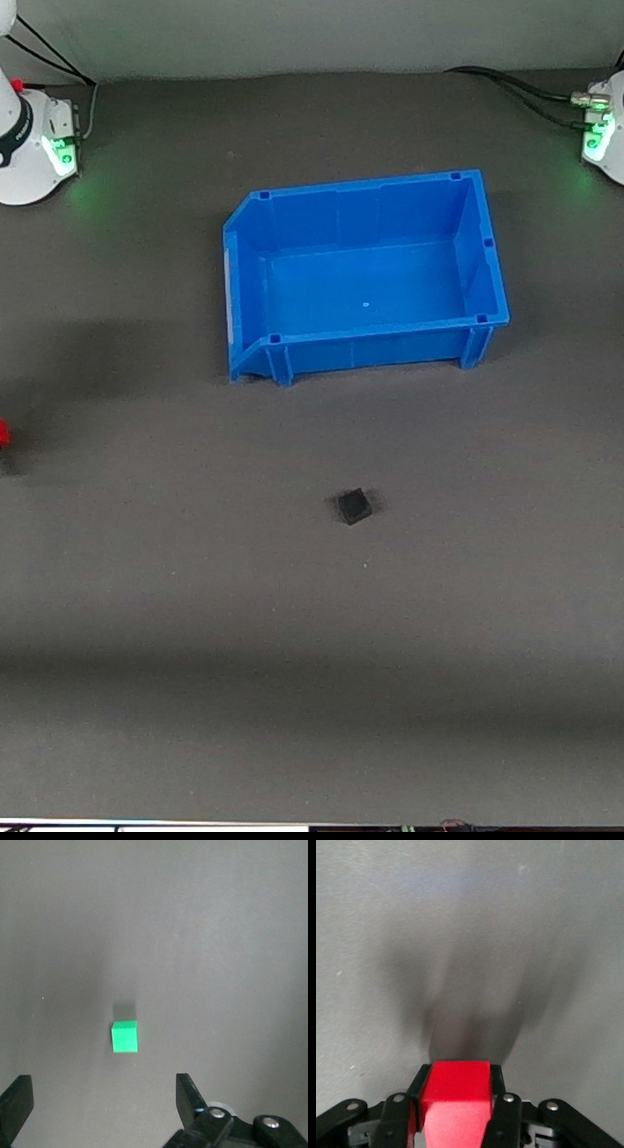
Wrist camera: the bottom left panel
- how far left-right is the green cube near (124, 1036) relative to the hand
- 0.6 in right
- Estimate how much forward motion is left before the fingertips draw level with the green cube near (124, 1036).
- approximately 7.5 in
